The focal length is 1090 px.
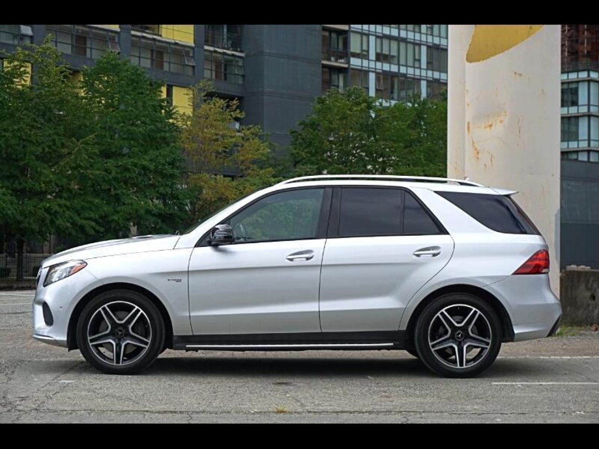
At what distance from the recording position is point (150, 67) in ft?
232

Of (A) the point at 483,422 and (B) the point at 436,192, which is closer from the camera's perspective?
(A) the point at 483,422

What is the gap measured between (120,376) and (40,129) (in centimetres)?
3525

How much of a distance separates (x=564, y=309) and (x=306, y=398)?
6982mm

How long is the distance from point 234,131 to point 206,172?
276 centimetres

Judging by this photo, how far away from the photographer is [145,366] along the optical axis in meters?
9.14

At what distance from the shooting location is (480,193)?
9.62 meters

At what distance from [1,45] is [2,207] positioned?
76.0 feet

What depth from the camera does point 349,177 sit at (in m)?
9.74

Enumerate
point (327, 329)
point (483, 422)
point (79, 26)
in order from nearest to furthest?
point (483, 422) < point (327, 329) < point (79, 26)

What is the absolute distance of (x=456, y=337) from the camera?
9164 mm

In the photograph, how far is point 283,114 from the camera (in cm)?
7775

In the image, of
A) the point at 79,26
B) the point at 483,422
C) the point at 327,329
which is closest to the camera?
the point at 483,422

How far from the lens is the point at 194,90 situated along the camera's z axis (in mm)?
58000

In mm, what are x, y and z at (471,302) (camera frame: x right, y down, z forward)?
(1456, 660, 9188)

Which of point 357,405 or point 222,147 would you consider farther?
point 222,147

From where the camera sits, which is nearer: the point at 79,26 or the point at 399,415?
the point at 399,415

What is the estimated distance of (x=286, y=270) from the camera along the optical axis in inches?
360

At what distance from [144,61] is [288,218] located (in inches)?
2458

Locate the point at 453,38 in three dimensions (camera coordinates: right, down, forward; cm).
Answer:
(218, -264, 1541)

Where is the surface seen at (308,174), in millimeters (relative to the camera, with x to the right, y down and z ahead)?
(440, -2530, 55094)

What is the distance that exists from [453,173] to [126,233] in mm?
32509

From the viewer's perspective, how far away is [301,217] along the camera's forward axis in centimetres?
952
